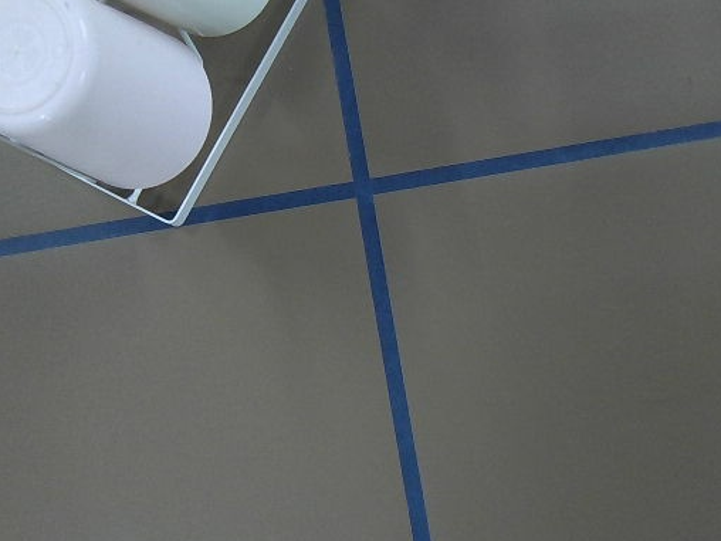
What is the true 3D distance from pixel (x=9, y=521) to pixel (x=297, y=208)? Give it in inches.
9.7
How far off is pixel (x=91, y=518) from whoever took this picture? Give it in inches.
15.2
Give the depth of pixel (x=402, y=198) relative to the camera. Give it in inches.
15.5
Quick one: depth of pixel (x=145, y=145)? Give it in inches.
10.9
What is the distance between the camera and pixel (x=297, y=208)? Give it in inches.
15.6
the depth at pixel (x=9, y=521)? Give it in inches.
15.3
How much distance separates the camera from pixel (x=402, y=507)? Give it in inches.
15.0
